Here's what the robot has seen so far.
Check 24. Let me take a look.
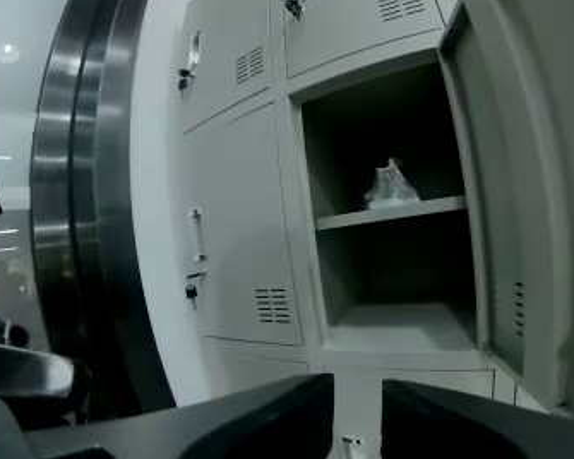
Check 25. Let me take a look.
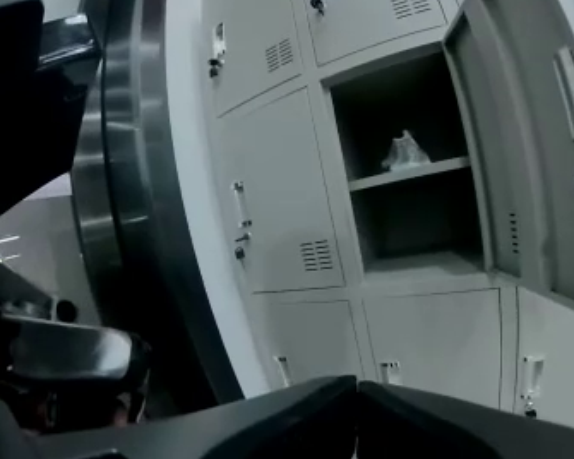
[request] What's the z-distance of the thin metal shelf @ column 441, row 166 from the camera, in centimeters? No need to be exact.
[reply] It's roughly 43 centimeters from the lens.
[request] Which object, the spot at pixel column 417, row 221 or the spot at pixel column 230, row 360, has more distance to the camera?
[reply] The spot at pixel column 417, row 221 is the more distant one.
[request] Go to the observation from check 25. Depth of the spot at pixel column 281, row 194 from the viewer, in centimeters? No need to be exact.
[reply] 57 centimeters or so.
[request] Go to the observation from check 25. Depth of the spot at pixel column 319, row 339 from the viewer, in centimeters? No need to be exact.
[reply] Depth: 57 centimeters.
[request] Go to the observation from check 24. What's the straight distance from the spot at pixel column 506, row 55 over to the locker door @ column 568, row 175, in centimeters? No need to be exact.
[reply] roughly 12 centimeters
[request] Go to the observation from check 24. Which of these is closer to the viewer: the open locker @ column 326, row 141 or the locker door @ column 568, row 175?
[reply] Should be the locker door.
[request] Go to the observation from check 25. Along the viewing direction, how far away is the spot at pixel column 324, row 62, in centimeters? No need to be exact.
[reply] Roughly 48 centimeters from the viewpoint.
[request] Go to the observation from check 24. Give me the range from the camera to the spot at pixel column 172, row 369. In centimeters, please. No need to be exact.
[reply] 54 centimeters or so.
